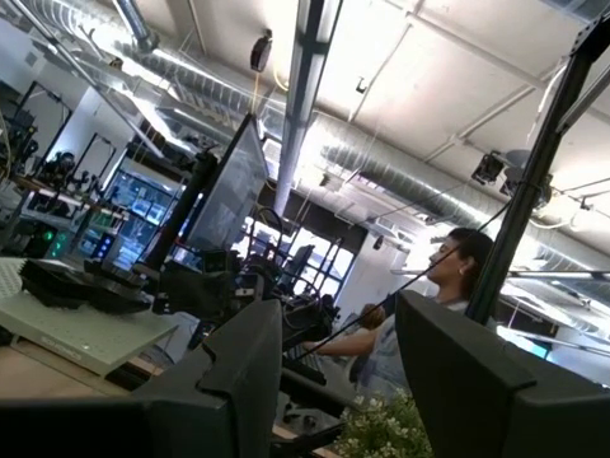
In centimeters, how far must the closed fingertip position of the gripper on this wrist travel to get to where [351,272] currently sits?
544.0

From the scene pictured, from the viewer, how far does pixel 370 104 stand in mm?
3929

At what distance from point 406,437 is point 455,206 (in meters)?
4.084

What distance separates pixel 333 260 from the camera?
546.0cm

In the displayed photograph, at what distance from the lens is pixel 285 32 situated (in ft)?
11.843

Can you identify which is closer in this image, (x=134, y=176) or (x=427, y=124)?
(x=427, y=124)

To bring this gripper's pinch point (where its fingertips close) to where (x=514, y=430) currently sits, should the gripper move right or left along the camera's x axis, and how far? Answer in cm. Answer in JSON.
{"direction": "right", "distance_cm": 2.1}

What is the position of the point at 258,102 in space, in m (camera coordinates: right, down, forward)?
(-0.490, -1.334, 4.346)

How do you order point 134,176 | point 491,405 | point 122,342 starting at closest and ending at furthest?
point 491,405
point 122,342
point 134,176

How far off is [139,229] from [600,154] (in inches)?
191.77

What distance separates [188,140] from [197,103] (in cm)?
68.5

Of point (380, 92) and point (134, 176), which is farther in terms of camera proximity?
point (134, 176)

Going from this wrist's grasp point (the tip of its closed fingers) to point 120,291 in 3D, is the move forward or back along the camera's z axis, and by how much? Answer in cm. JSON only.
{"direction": "forward", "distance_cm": 44.5}

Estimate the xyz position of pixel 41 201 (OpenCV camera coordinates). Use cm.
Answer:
(-291.9, -30.4, 446.9)

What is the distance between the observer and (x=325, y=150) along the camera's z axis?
4410mm

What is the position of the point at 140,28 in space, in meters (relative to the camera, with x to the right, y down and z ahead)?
(-1.662, -2.022, 4.115)

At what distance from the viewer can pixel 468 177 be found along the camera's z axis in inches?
170.25

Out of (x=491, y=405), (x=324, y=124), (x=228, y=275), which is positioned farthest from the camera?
(x=324, y=124)

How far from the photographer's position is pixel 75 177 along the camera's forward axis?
193.96 inches

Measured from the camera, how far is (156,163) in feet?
17.800

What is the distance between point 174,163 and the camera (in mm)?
5490

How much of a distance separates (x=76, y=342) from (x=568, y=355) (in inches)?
246.76

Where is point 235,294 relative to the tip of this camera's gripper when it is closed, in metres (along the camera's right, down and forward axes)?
(-0.110, 0.076, 0.496)

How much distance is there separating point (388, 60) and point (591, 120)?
1.521 meters

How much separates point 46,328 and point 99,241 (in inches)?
206.49

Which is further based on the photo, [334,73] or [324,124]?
[324,124]

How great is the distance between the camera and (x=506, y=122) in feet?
10.930
